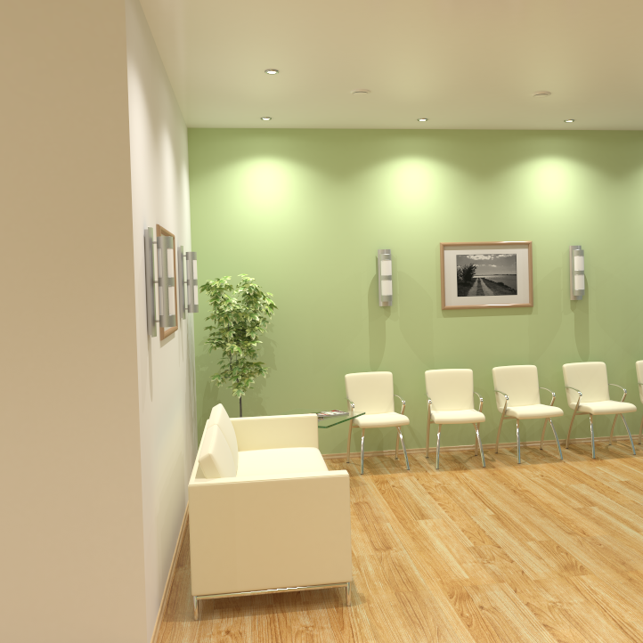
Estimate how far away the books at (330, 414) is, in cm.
707.7
